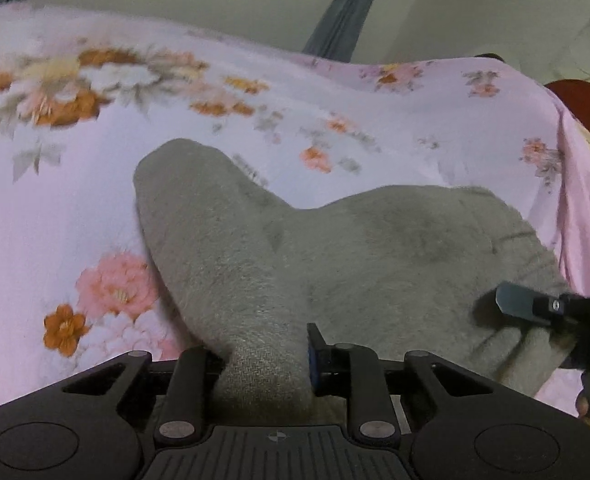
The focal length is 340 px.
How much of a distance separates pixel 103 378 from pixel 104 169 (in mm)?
269

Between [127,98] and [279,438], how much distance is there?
1.538ft

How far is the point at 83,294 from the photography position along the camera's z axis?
19.0 cm

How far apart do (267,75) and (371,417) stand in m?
0.807

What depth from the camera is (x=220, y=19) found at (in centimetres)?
154.7

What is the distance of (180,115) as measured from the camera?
41.5 cm

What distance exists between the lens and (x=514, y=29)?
1106 millimetres

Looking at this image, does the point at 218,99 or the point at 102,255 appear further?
the point at 218,99

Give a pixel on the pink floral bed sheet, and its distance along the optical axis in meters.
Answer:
(26, 215), 0.209 meters

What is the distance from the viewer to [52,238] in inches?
8.18

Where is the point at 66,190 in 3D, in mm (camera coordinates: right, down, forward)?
(-198, -44, 246)

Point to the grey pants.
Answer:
[369, 247]

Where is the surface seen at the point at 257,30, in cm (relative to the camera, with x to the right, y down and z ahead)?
(-19.7, -118.7, 166.5)

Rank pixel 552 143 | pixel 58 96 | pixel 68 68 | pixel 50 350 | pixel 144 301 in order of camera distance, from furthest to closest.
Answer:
pixel 552 143 > pixel 68 68 > pixel 58 96 > pixel 144 301 > pixel 50 350

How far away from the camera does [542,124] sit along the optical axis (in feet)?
1.957

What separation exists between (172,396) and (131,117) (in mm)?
394

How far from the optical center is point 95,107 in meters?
0.355

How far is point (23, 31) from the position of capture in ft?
1.534

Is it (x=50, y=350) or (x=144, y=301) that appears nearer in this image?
(x=50, y=350)
